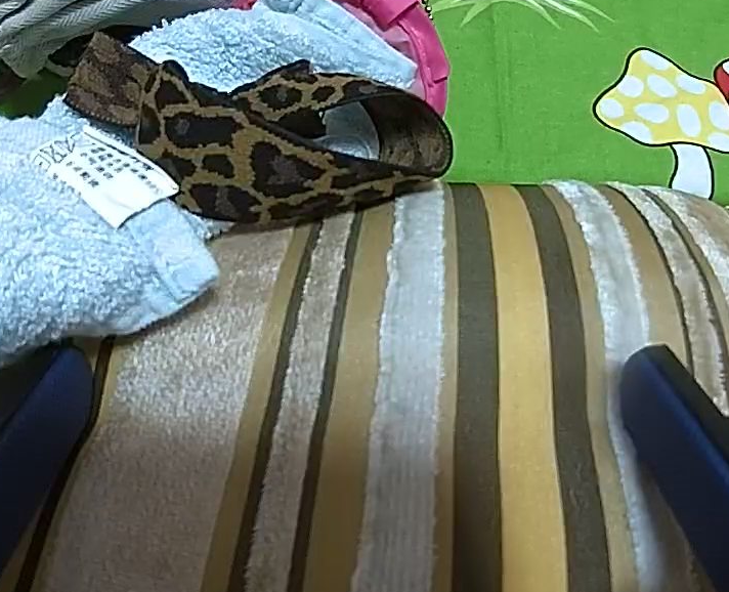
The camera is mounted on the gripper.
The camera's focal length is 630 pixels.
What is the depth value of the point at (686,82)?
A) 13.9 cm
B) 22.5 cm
B
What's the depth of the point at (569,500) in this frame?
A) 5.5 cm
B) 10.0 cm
B
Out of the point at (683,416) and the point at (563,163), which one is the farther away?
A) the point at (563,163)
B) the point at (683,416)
A
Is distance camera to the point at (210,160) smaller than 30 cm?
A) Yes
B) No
A
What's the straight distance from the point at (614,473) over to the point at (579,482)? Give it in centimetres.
0.7 cm.
